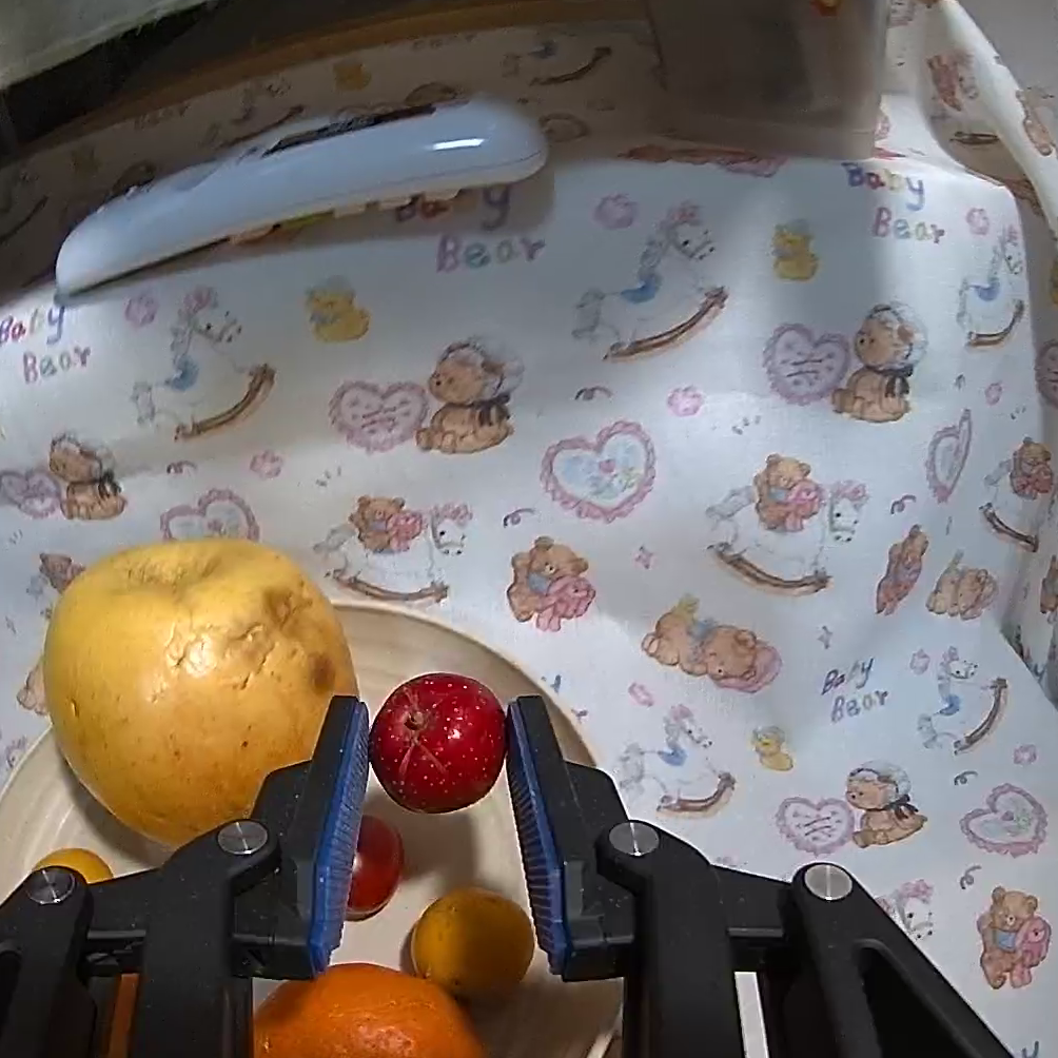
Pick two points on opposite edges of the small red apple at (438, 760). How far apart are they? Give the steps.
Actual size ≈ 2.6 cm
Endpoints: (438, 672), (438, 814)
Apparent size = 814 - 672 = 142 px
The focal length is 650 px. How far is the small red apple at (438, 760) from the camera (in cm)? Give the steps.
Depth = focal length × actual size / apparent size = 650 × 2.6 / 142 = 11.9 cm
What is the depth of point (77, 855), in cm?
15.4
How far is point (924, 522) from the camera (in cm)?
17.3
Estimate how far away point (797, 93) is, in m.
0.13
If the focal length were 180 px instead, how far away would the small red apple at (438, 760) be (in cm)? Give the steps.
Depth = focal length × actual size / apparent size = 180 × 2.6 / 142 = 3.3 cm
